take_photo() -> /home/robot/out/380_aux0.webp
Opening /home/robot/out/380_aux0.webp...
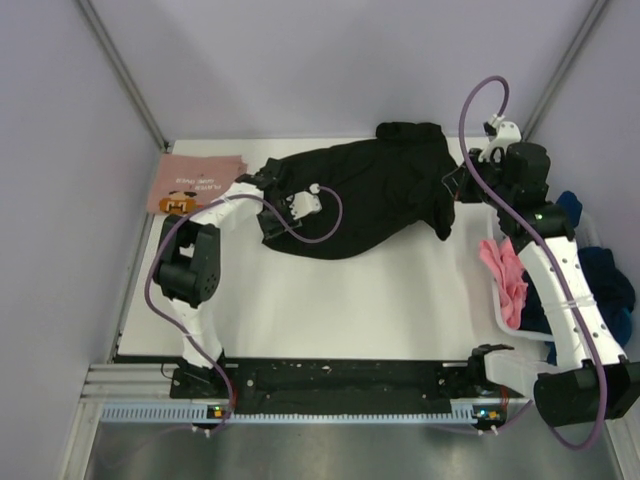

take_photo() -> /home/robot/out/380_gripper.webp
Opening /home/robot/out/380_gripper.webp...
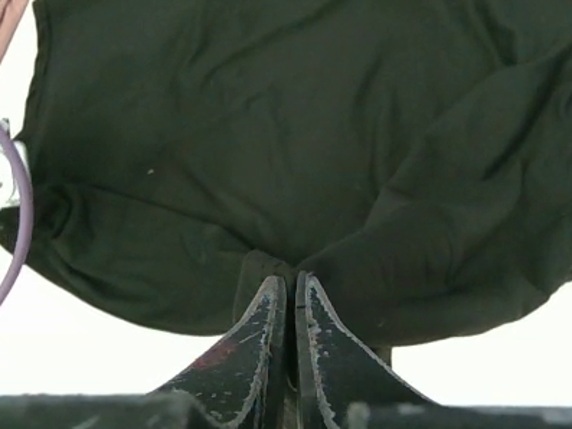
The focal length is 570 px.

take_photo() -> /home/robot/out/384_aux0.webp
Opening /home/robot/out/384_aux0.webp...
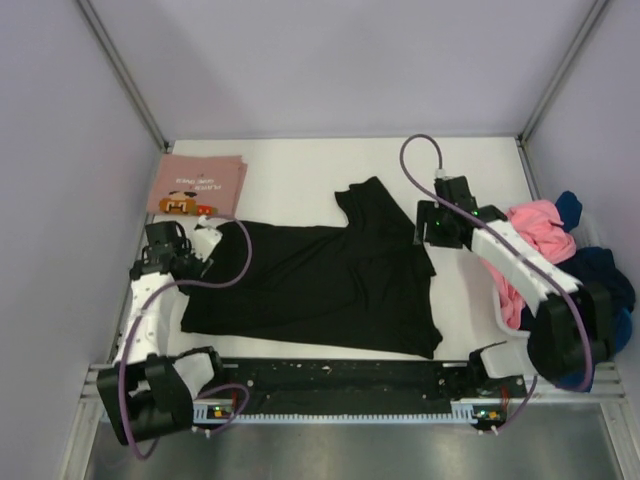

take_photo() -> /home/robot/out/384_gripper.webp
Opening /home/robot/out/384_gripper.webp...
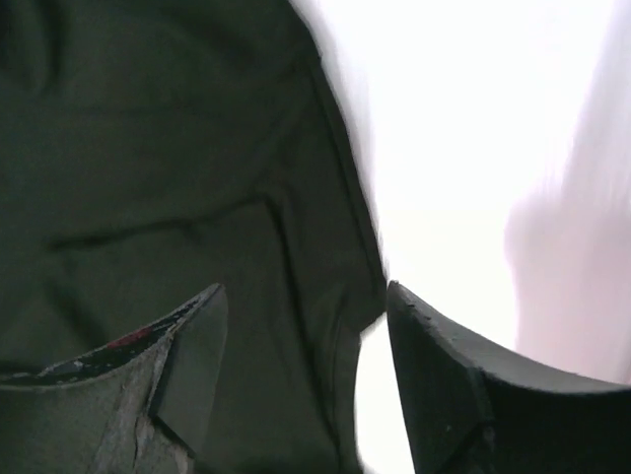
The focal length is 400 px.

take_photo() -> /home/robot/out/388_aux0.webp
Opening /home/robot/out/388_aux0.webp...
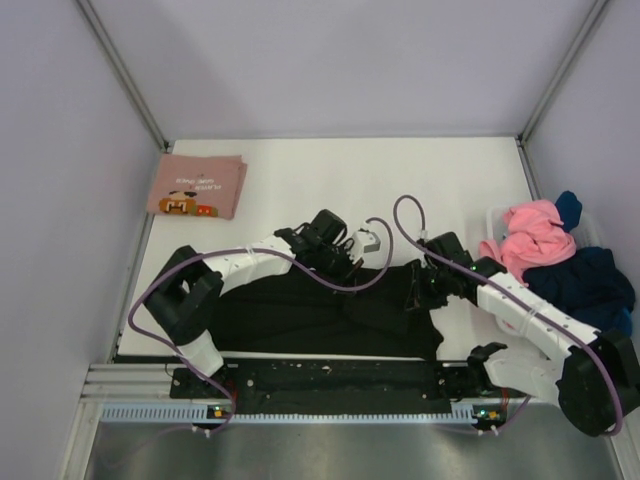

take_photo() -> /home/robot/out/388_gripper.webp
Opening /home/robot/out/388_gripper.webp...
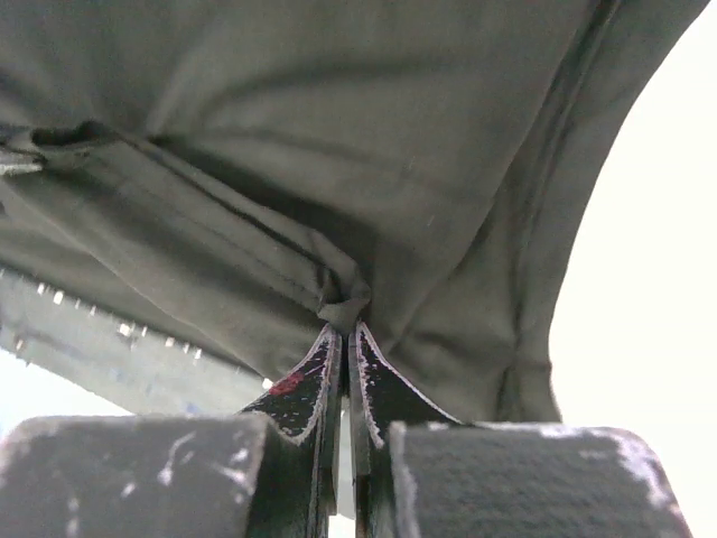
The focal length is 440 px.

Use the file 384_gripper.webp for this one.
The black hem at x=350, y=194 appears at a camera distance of 227 millimeters.
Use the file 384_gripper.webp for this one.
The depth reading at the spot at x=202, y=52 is 212 millimeters.
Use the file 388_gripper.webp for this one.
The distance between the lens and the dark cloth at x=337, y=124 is 151 millimeters.
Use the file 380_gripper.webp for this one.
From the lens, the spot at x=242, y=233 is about 479 millimeters away.
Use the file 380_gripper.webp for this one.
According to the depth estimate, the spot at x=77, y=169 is 558 millimeters from the camera.
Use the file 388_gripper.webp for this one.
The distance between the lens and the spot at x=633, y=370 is 170 millimeters.
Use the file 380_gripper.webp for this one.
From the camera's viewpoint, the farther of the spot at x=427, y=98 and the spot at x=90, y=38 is the spot at x=90, y=38.
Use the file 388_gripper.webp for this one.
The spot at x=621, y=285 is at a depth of 154 millimeters.
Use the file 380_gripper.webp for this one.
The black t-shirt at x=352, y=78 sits 482 millimeters from the camera.
